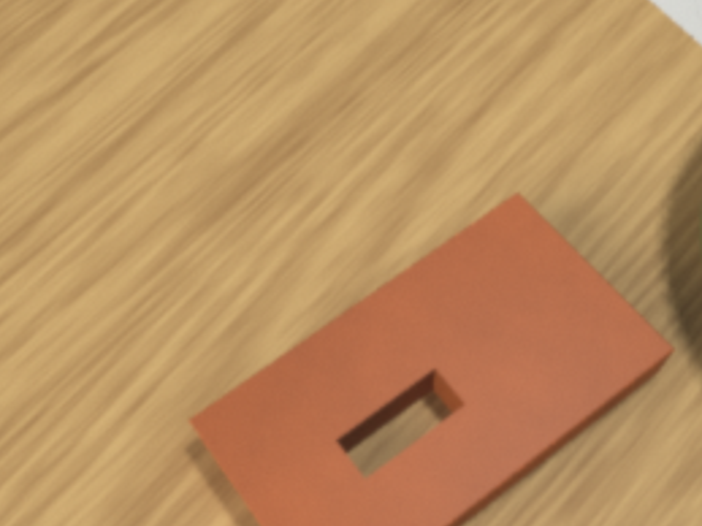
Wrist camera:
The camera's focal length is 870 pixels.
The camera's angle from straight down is 29 deg.
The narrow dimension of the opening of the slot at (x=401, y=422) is 13 mm.
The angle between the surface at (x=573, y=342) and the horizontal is 0 deg.
